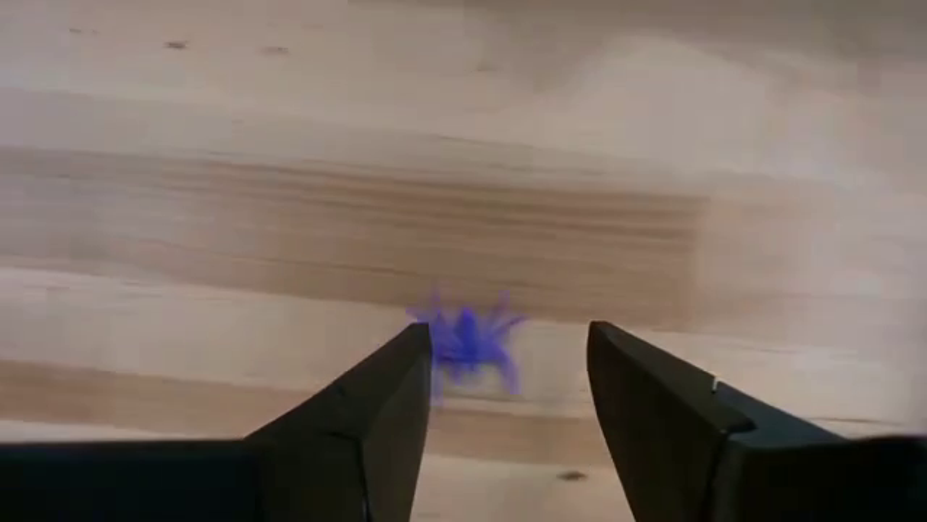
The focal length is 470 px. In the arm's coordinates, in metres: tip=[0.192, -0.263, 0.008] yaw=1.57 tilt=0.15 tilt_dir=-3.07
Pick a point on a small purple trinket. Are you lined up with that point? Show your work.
Small purple trinket: pixel (467, 337)
Spot straight below the gripper: (513, 317)
Offset right in the picture ≈ -0.013 m
Offset up in the picture ≈ -0.005 m
Picture right, in the arm's axes = (cos(yaw), sin(yaw)) = (cos(1.57), sin(1.57)) = (0.001, 1.000)
Picture up, in the arm's axes = (-sin(yaw), cos(yaw)) = (-1.000, 0.001)
Move = offset right * picture right + offset up * picture up = -0.013 * (0.001, 1.000) + (-0.005) * (-1.000, 0.001) = (0.005, -0.013) m
Target = tip + move = (0.192, -0.263) + (0.005, -0.013) = (0.197, -0.276) m
Length of the move = sqrt(0.005^2 + (-0.013)^2) = 0.014 m
Lined up (within 0.02 m)? 0.014 < 0.02, so yes
